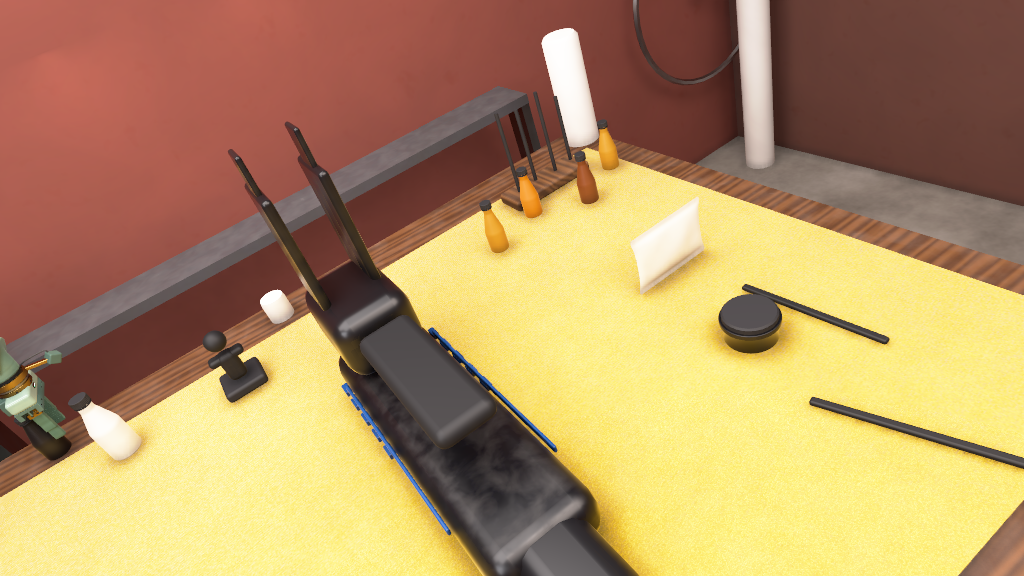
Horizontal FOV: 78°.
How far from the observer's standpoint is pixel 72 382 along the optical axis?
1859mm

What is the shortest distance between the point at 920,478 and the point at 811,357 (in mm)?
243

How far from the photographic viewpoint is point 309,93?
191.2 centimetres

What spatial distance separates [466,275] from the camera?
1.468 m

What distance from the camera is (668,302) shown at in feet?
3.957

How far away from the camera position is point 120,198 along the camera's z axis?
1.745m

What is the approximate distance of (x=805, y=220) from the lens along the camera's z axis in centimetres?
129.6

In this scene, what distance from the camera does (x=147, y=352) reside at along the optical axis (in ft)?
6.375

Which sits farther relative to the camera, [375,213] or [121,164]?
[375,213]

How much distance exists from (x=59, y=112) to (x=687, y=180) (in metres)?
1.584

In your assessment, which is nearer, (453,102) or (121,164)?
(121,164)

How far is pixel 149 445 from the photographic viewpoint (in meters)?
1.304

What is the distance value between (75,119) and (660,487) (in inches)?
65.98

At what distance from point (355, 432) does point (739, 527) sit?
0.679 metres

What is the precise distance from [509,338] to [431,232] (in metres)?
0.543

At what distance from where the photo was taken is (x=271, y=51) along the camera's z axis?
5.941 ft

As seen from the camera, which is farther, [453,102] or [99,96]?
[453,102]

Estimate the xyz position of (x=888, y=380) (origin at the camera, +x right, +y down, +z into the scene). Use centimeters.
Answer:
(56.1, 13.8, 94.1)

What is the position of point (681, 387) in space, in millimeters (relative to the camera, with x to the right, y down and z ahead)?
(279, 164, 1038)

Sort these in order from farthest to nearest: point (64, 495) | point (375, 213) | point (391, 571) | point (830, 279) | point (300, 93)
point (375, 213) > point (300, 93) > point (64, 495) > point (830, 279) > point (391, 571)

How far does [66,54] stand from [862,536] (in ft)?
6.353

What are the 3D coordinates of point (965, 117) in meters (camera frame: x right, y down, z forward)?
(1.559, -0.586, 2.172)

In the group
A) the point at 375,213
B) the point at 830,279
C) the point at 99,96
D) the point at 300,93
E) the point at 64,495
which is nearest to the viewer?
the point at 830,279
